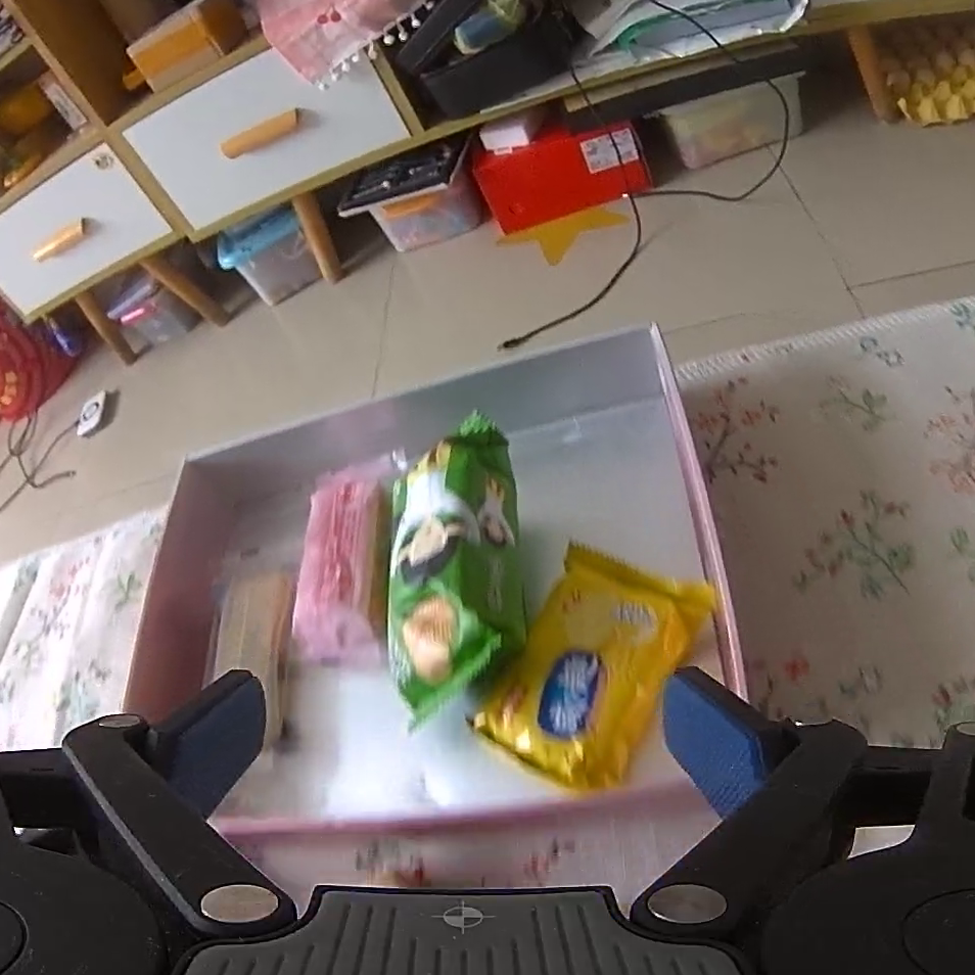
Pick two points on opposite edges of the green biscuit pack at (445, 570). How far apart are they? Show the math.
Real size ≈ 5.3 cm
Opposite edges: (386, 574), (522, 565)
Size in pixels = sqrt((522 - 386)^2 + (574 - 565)^2) = 136 px
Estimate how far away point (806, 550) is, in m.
0.279
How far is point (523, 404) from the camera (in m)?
0.353
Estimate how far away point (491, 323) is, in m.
0.956
